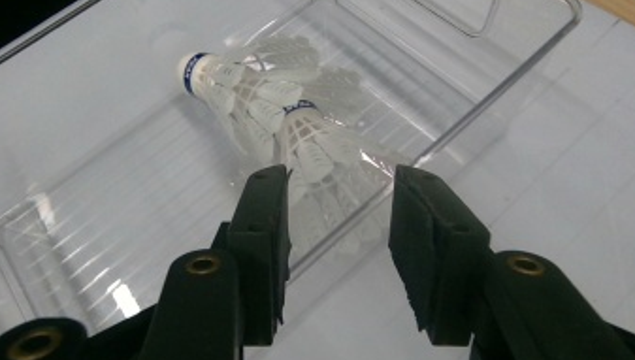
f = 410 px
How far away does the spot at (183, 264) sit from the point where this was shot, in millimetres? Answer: Close to 71 millimetres.
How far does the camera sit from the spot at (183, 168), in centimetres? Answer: I'd say 22.8 centimetres.
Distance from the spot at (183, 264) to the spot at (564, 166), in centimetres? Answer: Looks like 20.2 centimetres.
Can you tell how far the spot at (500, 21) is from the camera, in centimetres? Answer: The spot at (500, 21) sits about 25.1 centimetres away.
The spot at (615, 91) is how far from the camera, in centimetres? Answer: 22.3 centimetres or so.
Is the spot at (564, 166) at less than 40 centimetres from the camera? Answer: yes
